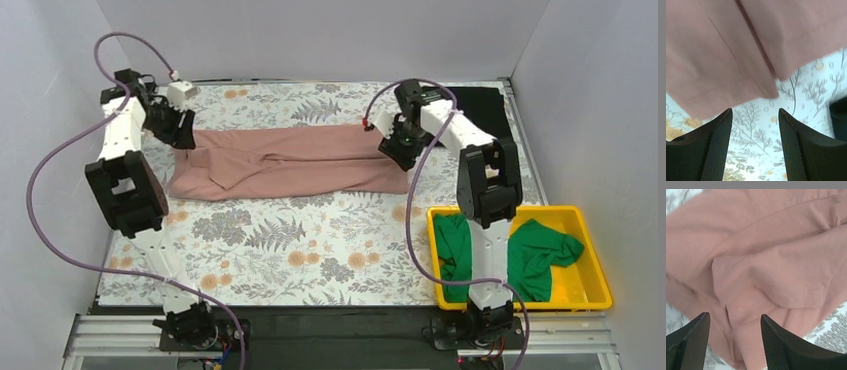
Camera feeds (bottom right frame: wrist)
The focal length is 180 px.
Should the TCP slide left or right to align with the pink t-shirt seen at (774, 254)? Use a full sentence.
To reach the pink t-shirt seen at (774, 254), the hand has to go right.

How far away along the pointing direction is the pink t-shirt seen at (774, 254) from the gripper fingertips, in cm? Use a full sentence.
Projected onto the approach axis, the distance from the fingertips to the pink t-shirt seen at (774, 254) comes to 8.6 centimeters.

